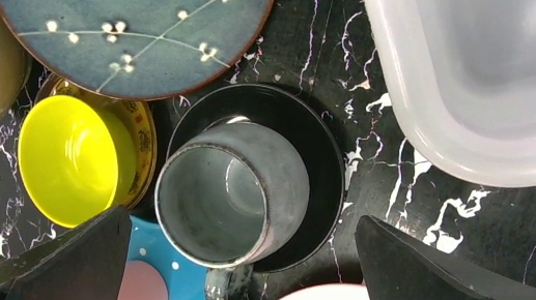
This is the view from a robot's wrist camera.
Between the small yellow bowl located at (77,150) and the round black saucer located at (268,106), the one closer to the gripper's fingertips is the round black saucer.
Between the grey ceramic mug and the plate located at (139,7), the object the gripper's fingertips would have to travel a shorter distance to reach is the grey ceramic mug.
